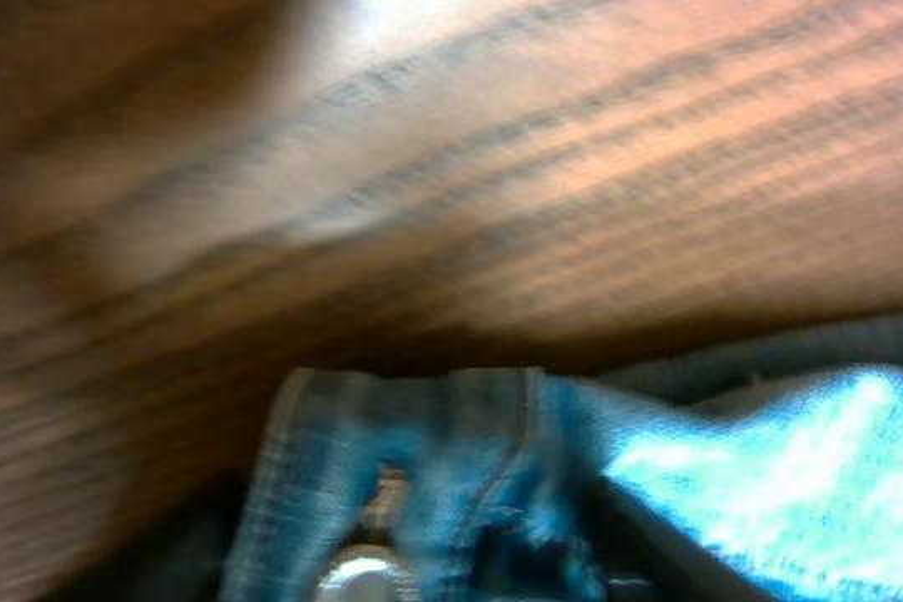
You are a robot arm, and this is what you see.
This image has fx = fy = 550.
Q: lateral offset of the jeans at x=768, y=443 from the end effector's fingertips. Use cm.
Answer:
right: 6.9
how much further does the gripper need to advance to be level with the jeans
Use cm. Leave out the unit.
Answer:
1.2
